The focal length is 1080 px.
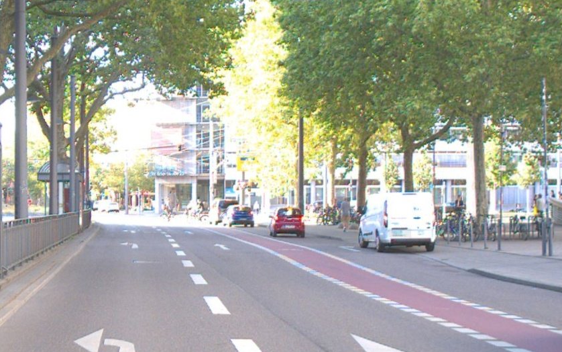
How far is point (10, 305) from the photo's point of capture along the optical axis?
15659mm

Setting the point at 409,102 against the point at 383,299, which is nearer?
the point at 383,299

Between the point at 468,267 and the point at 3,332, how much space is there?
64.9ft

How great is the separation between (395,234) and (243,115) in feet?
136

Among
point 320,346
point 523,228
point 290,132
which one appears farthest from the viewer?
point 290,132

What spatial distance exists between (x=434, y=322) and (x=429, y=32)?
29.9 meters

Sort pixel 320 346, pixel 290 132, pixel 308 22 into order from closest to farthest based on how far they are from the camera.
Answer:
pixel 320 346, pixel 308 22, pixel 290 132

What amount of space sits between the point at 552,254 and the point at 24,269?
16850 mm

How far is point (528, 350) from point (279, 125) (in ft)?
220

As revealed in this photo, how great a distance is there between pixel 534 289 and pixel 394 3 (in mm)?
20558

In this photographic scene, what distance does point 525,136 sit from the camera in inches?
2234

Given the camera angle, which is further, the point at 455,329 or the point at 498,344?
the point at 455,329

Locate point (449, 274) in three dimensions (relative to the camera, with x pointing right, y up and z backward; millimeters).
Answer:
(4153, -2341, -27587)

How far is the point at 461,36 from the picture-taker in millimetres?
50216

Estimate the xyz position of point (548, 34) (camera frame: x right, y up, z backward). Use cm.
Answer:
(986, 499, -4202)

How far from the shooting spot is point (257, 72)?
72.8 meters

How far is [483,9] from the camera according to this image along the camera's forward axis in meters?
48.9

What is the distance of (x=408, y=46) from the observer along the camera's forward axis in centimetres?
5185

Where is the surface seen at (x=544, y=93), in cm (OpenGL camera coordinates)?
(1141, 342, -4924)

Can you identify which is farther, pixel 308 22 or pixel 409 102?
pixel 308 22

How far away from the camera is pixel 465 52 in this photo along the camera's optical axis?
4146 centimetres

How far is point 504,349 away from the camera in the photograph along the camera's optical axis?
42.1ft

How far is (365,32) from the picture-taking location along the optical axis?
51498 mm
